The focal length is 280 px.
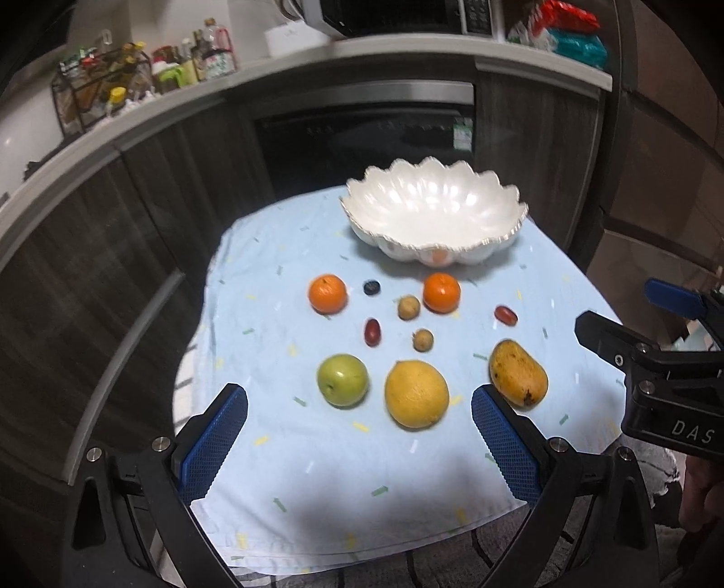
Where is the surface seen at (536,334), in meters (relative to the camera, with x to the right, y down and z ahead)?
(0.207, 0.031, 0.276)

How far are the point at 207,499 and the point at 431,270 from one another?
0.379 m

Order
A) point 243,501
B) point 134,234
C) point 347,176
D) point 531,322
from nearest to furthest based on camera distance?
point 243,501 < point 531,322 < point 134,234 < point 347,176

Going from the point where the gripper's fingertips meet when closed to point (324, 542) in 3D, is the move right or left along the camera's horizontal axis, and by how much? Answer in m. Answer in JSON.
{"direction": "left", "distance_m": 0.028}

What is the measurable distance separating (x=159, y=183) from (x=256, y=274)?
1.163 ft

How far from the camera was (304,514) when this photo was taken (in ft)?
0.616

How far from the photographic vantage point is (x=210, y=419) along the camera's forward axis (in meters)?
0.077

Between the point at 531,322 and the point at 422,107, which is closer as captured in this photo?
the point at 531,322

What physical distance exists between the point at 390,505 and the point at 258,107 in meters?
0.867

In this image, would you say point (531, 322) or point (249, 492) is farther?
point (531, 322)

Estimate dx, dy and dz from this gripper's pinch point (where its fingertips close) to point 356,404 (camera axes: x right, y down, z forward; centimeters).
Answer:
(-0.2, 5.8, 12.5)

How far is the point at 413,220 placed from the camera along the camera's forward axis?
0.447 metres

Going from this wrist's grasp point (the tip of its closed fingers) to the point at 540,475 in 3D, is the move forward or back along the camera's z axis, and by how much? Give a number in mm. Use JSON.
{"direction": "back", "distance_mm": 76}

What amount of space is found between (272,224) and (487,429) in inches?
19.73

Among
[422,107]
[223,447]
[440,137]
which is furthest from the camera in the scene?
[440,137]

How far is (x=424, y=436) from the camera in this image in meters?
0.226

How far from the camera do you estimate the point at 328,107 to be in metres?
0.558

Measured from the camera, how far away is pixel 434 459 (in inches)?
8.27

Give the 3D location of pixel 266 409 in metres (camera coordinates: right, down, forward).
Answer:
(-0.094, 0.104, 0.261)

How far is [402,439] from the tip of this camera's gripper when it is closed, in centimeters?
13.3

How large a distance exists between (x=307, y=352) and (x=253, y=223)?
33.7 cm

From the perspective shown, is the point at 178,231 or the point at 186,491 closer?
the point at 186,491

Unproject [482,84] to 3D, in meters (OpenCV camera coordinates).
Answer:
(0.271, -0.488, 0.417)

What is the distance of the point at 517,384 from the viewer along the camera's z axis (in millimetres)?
214

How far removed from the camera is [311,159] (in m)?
0.688

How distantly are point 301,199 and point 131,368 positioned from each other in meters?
0.526

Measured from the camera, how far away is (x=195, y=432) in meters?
0.070
